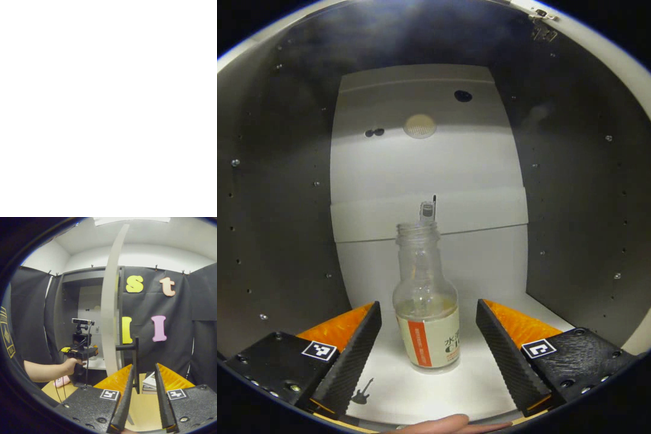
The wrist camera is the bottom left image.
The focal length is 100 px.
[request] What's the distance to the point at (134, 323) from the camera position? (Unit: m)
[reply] It's about 1.01 metres away.
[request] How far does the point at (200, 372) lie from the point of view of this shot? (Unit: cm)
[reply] 60 centimetres, roughly.
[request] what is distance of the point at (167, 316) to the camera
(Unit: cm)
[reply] Close to 94 centimetres.
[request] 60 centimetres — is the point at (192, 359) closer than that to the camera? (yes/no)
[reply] no
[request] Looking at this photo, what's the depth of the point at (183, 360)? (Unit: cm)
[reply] That's 82 centimetres.
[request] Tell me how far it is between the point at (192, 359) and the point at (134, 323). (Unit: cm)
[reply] About 91 centimetres.
